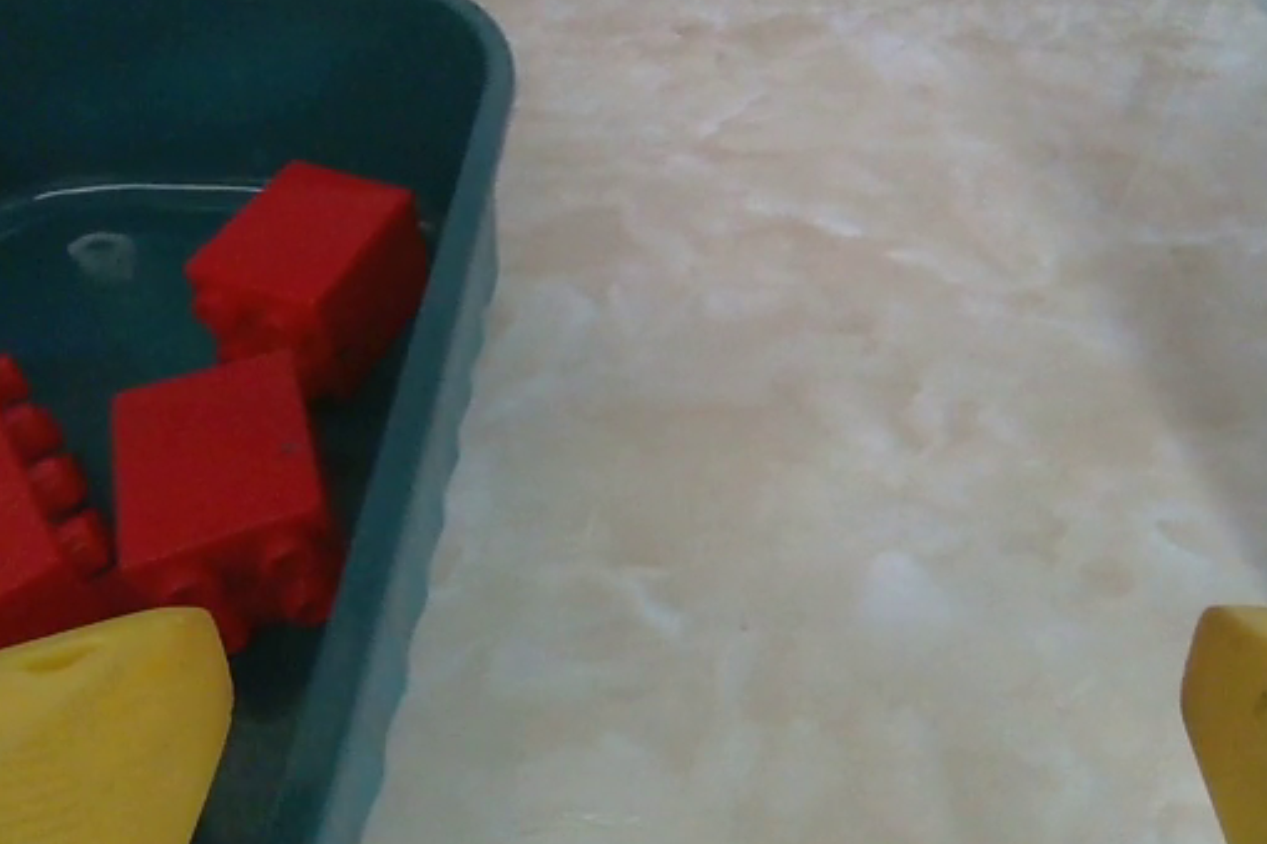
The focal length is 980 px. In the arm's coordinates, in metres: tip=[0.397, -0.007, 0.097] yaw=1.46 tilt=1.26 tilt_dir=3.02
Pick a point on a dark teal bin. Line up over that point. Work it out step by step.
Dark teal bin: at (444, 327)
Spot straight below the gripper: below the picture
Offset right in the picture ≈ -0.040 m
Offset up in the picture ≈ 0.061 m
Picture right, in the arm's axes = (cos(yaw), sin(yaw)) = (cos(1.46), sin(1.46)) = (0.111, 0.994)
Picture up, in the arm's axes = (-sin(yaw), cos(yaw)) = (-0.994, 0.111)
Move = offset right × picture right + offset up × picture up = -0.040 × (0.111, 0.994) + 0.061 × (-0.994, 0.111) = (-0.065, -0.033) m
Target = tip + move = (0.397, -0.007) + (-0.065, -0.033) = (0.332, -0.040) m
Distance to move = √((-0.065)² + (-0.033)²) = 0.073 m
Lined up before the move (within 0.02 m)? 0.073 ≥ 0.02, so no
